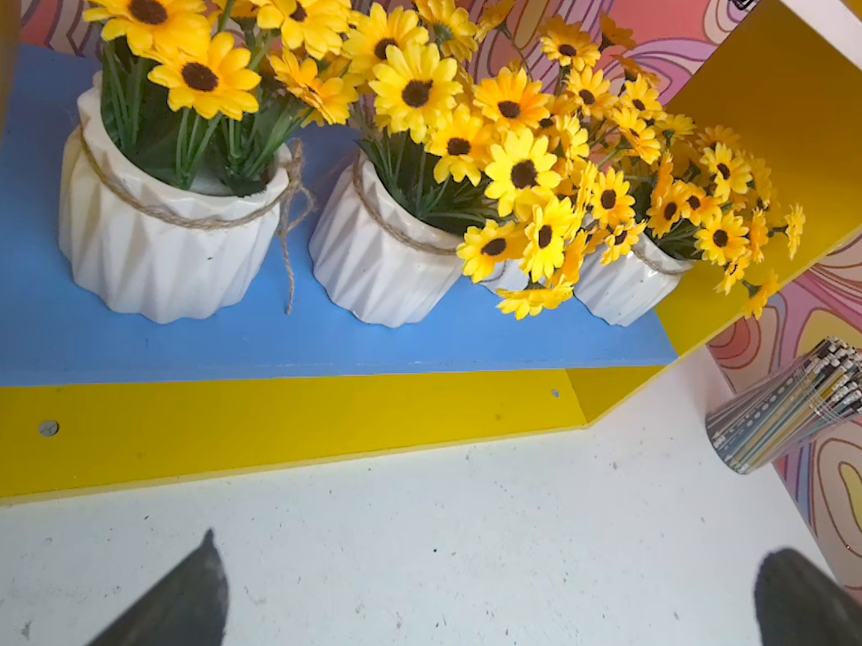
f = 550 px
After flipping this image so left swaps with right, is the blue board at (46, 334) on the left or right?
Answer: Right.
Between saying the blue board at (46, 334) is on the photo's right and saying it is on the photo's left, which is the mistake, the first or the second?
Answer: The first.
